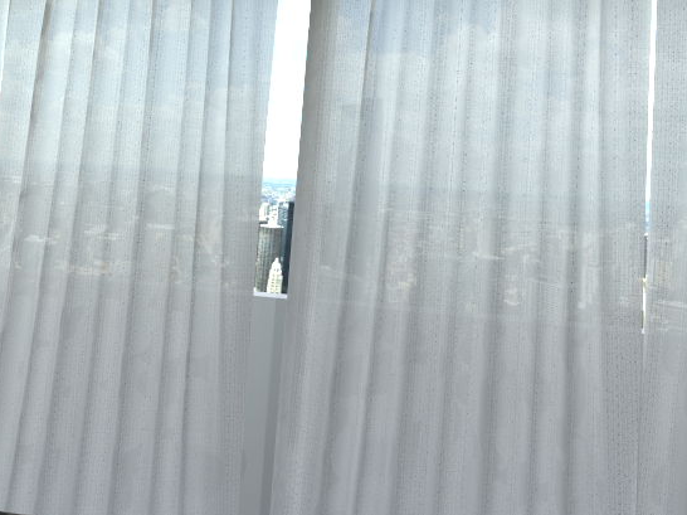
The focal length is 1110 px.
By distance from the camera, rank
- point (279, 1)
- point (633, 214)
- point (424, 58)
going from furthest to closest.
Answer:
point (279, 1) → point (424, 58) → point (633, 214)

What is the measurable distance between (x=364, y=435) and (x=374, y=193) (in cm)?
78

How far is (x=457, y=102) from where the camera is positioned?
3.66m

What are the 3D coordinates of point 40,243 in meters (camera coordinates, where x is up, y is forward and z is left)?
(0.05, 4.17, 1.13)

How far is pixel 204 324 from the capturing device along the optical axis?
3939mm

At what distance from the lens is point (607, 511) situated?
351 centimetres

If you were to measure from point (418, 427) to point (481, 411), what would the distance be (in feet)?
0.70

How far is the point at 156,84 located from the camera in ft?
13.0

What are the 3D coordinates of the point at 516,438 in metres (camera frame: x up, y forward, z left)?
(-0.56, 3.61, -0.54)

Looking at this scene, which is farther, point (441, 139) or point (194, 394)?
point (194, 394)

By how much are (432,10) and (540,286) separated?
981 millimetres

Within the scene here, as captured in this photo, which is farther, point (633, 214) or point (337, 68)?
point (337, 68)

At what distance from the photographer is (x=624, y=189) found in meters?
3.48

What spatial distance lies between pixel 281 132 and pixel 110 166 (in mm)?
654

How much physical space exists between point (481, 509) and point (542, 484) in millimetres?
205

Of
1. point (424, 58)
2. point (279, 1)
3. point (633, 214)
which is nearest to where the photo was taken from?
point (633, 214)

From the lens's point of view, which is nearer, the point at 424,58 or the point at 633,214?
the point at 633,214

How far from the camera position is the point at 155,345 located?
4035mm

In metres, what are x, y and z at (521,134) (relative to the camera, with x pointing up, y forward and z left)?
(0.40, 3.59, -0.58)

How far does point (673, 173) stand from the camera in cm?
343

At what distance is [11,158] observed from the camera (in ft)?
13.7

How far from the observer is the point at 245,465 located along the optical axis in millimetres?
4009

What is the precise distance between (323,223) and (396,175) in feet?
0.97
